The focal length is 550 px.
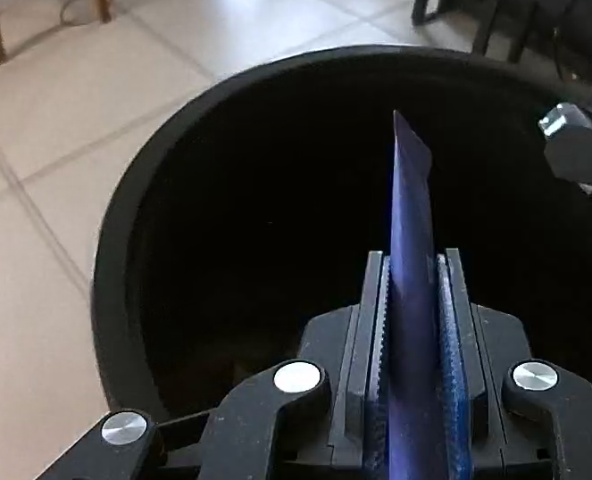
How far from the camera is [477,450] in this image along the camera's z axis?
7.1 centimetres

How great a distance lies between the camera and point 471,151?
27.2 cm

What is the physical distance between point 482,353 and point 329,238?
20.8 centimetres

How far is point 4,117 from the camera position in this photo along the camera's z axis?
1300 millimetres

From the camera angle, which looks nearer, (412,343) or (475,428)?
(475,428)

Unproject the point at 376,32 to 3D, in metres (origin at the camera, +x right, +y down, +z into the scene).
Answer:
(0.253, -0.676, 1.700)

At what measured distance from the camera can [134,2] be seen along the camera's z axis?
1.72 meters

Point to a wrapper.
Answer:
(412, 205)

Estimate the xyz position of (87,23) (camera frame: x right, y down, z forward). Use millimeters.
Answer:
(-705, -662, 1615)

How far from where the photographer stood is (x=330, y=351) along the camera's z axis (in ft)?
0.31

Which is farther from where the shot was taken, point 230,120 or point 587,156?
point 230,120

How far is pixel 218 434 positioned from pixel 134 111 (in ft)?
4.53

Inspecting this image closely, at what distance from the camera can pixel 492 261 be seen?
11.90 inches

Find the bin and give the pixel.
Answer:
(152, 169)

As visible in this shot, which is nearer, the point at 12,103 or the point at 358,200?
the point at 358,200

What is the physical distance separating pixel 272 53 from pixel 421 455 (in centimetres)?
157.9

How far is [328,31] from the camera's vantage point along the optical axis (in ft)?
5.51

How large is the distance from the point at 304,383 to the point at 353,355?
0.01 metres

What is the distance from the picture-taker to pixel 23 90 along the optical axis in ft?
4.50
